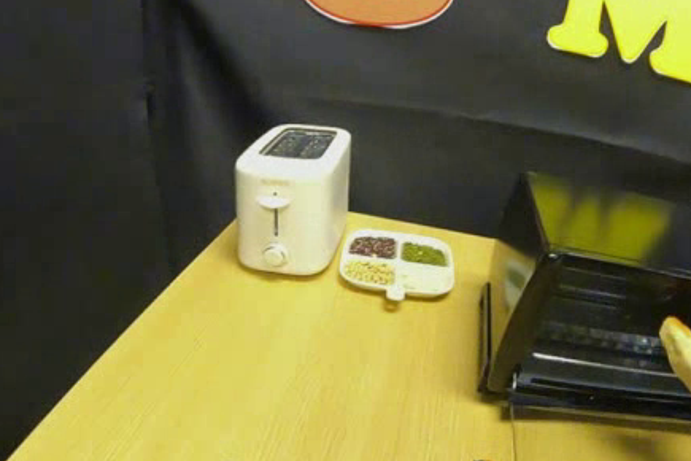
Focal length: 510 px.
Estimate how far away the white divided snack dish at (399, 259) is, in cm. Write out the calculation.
Real span ≈ 15.1 cm
Edges: (340, 261), (455, 272)
Span in pixels = sqrt((455 - 340)^2 + (272 - 261)^2) = 116 px
Distance = focal length * real span / span in pixels = 510 * 15.1 / 116 = 66.4 cm
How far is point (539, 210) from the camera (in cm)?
44.8
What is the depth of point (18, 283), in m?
0.649
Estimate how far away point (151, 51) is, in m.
0.722
